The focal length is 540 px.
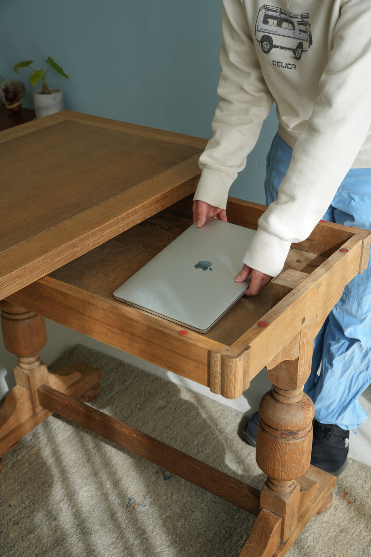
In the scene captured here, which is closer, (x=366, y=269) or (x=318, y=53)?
(x=318, y=53)

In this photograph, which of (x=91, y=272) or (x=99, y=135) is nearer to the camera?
(x=91, y=272)

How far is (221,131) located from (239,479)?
0.74 m

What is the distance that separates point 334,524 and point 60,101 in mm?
2060

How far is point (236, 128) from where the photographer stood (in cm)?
108

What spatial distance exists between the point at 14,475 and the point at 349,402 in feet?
2.68

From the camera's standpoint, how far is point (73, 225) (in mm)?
884

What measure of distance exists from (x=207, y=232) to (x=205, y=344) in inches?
15.0

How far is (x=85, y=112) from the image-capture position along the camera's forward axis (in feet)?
8.32

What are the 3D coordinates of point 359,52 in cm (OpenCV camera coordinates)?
(25, -32, 76)

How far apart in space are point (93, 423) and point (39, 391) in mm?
196

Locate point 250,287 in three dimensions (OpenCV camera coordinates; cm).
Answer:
(11, 2, 88)

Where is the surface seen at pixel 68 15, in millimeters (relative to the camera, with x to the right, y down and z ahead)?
(-498, -1123, 2293)

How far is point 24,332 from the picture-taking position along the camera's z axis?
1.29 meters

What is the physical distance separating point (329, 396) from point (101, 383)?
26.0 inches

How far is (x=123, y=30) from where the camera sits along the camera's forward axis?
215cm

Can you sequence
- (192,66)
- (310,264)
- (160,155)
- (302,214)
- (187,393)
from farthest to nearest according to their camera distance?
(192,66) → (187,393) → (160,155) → (310,264) → (302,214)

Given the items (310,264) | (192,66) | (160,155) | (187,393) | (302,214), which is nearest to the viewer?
(302,214)

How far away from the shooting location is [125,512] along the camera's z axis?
1.18 meters

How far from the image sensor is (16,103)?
2.59m

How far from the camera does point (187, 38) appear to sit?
6.55 feet

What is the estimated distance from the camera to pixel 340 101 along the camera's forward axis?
78cm
